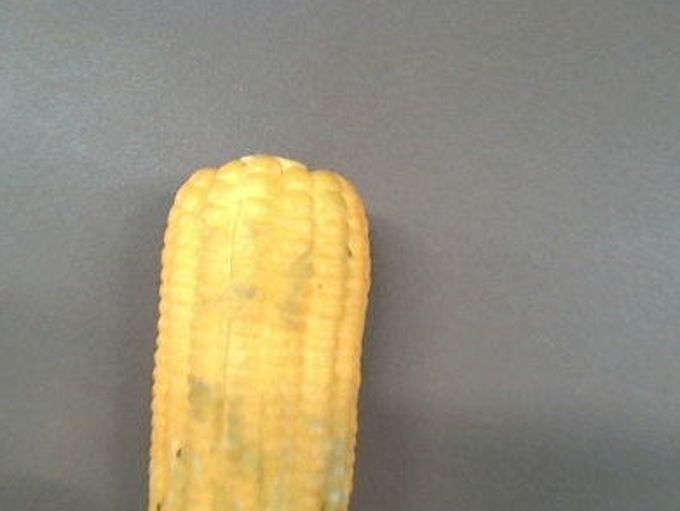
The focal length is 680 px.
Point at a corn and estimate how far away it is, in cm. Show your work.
Position in the image: (265, 243)
Endpoints: (151, 439), (353, 453)
Size in pixels = sqrt((353 - 151)^2 + (453 - 439)^2) = 202 px
True size ≈ 4.7 cm
Depth = focal length * true size / size in pixels = 680 * 4.7 / 202 = 15.8 cm
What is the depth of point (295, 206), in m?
0.15
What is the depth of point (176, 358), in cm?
15.0
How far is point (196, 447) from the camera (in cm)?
14.9
